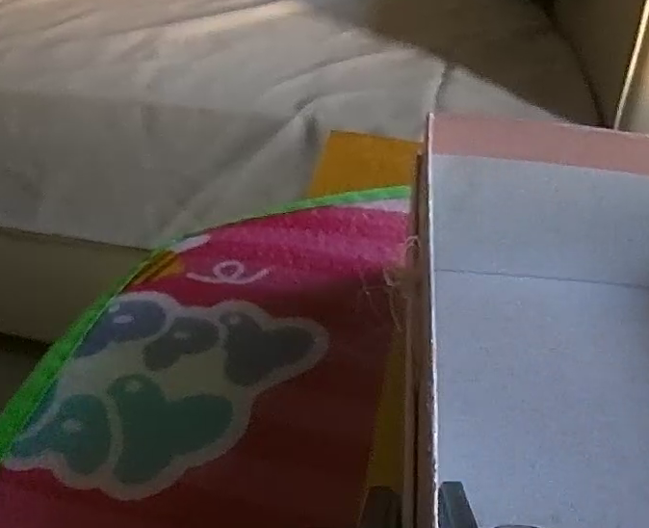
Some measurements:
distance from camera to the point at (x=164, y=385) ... 21.5 centimeters
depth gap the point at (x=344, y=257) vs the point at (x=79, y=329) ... 3.6 centimeters
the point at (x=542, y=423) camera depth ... 20.4 centimeters
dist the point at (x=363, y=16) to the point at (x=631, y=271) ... 63.1 centimeters
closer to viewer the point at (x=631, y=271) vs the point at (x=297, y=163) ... the point at (x=631, y=271)
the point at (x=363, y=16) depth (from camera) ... 80.8 centimeters
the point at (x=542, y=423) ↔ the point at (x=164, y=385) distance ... 11.6 centimeters
